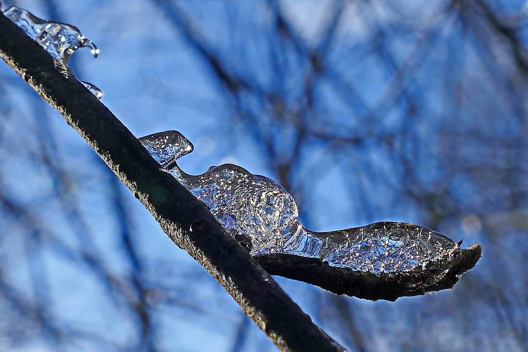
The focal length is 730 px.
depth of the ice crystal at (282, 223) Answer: Around 15.8 cm.
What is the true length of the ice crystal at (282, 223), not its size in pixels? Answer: Around 7.0 cm.
